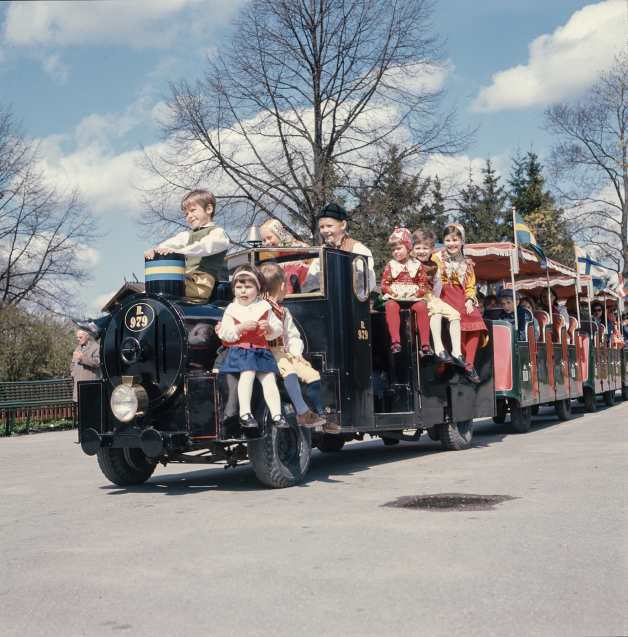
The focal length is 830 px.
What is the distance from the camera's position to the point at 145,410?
6797mm

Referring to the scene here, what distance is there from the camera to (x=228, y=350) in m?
6.85

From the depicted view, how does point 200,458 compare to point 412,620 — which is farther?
point 200,458

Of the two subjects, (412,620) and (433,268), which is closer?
(412,620)

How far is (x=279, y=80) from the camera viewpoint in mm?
22484

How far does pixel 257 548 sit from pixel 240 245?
17.3 m

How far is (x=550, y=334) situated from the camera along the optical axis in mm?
13711

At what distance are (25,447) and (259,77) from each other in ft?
42.6

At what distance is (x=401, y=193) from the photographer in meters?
22.4

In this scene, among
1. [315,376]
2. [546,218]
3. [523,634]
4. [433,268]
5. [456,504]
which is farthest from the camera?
[546,218]

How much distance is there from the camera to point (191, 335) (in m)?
6.87

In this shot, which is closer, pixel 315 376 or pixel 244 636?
pixel 244 636

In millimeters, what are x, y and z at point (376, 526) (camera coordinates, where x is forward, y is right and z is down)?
(5344, 406, 1342)

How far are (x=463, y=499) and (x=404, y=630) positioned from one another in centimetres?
303

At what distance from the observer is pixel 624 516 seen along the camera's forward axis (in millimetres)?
5473

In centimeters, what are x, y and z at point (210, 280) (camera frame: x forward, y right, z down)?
(766, -96, -36)

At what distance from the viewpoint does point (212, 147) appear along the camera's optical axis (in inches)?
872

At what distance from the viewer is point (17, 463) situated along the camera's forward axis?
10836 millimetres

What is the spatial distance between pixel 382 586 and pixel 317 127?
1967cm

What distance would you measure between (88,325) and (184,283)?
0.95 m

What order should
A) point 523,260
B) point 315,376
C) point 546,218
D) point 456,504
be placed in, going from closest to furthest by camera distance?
point 456,504 → point 315,376 → point 523,260 → point 546,218

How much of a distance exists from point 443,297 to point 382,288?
1.08 meters

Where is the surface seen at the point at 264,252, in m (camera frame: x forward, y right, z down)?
(8.15, -0.49, -0.65)
